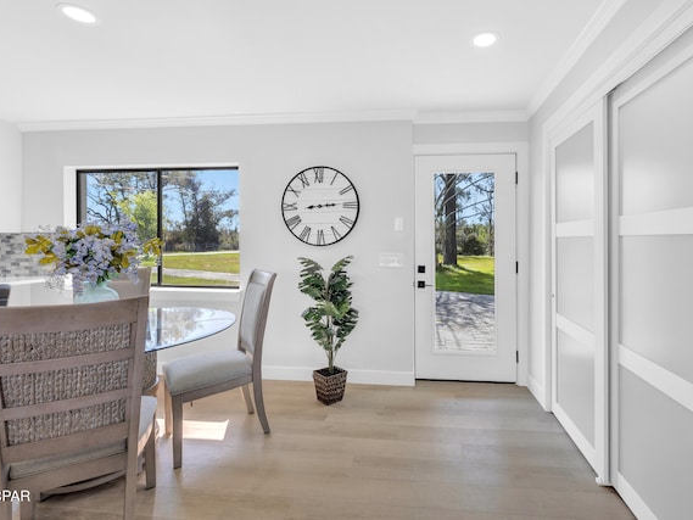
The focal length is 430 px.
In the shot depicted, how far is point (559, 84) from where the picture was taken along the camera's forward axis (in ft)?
9.34

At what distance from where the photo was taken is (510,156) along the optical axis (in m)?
3.68

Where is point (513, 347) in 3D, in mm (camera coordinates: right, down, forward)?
(1434, 756, 3727)

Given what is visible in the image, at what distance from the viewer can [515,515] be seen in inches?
75.8

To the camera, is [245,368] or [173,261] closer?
[245,368]

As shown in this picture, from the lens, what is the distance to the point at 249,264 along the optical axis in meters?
3.81

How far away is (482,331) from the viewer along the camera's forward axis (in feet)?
12.3

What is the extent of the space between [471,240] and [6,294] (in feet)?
11.3

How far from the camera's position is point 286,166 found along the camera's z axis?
3750 millimetres

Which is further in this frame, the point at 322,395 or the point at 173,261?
the point at 173,261

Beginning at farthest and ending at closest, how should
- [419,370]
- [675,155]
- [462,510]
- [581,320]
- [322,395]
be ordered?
[419,370] → [322,395] → [581,320] → [462,510] → [675,155]

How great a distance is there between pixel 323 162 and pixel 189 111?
1.21 metres

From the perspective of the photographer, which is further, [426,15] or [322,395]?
[322,395]

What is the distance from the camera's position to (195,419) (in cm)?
291

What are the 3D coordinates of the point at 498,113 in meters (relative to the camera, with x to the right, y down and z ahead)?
(1.28, -1.23, 3.64)

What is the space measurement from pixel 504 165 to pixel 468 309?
4.20ft

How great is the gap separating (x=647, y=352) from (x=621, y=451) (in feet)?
1.95

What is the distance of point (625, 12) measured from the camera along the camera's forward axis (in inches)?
77.1

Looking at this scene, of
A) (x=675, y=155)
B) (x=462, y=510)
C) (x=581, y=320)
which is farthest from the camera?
(x=581, y=320)

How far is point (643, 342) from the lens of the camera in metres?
1.88

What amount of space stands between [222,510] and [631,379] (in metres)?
1.96

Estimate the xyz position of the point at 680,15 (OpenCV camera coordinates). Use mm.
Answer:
(1176, -865, 1547)

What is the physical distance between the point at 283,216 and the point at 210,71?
1.34 meters
